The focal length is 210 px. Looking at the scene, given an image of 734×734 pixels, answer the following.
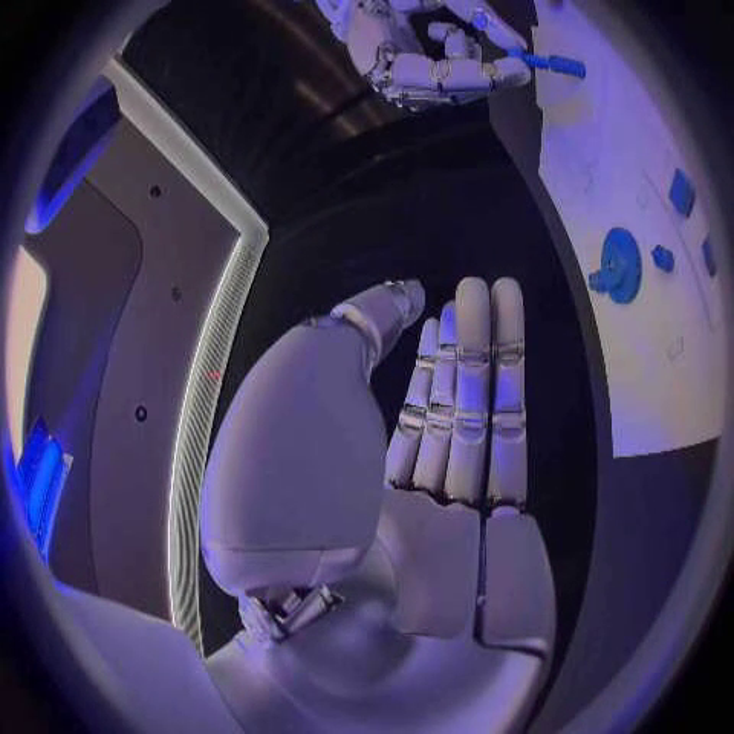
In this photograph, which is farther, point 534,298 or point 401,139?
point 401,139

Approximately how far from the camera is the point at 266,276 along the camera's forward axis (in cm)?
133.2

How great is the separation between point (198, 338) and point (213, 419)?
1.541ft

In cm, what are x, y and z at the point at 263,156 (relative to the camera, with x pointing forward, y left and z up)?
(107.4, 75.4, 122.3)

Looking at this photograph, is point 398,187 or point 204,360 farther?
point 204,360

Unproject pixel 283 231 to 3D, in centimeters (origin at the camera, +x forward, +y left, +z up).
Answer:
(140.2, 66.2, 85.7)

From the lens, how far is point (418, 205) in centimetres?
80.6

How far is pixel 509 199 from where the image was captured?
0.596m

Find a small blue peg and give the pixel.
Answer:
(551, 64)

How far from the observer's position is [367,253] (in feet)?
2.893

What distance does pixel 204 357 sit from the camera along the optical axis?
1.167m

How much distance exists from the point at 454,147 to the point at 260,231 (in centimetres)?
157.1

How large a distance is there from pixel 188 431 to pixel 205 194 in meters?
1.399

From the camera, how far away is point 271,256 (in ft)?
4.562

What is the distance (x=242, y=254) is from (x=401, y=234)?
4.284ft

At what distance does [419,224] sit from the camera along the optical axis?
2.557ft

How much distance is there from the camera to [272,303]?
3.880 feet

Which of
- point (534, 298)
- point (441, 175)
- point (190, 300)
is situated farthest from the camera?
point (190, 300)
